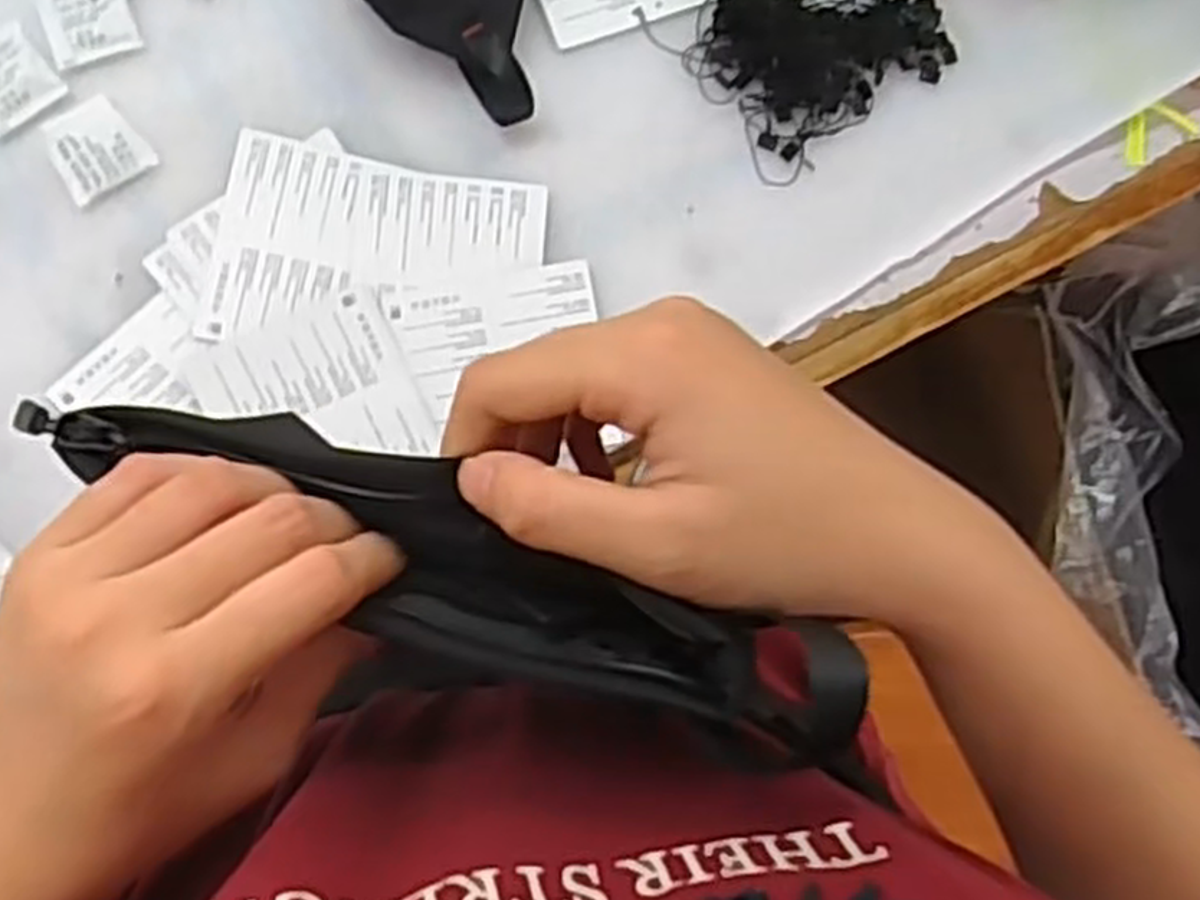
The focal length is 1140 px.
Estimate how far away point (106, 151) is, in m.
0.523
